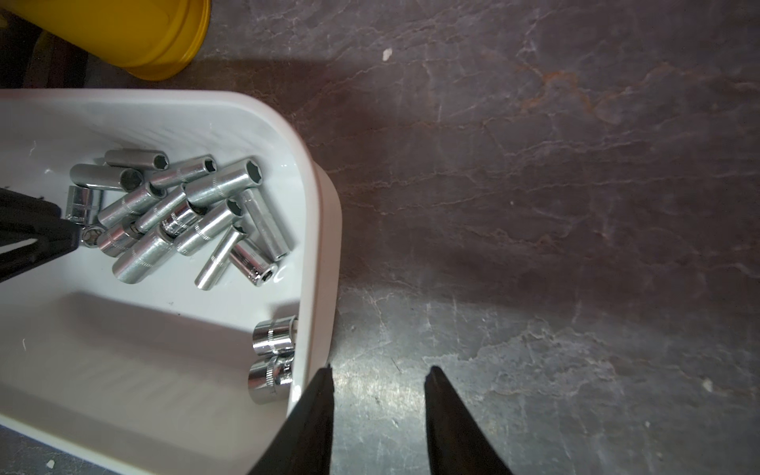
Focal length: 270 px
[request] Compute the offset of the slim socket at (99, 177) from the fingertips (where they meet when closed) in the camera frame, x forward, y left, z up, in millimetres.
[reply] 100, 202, 89
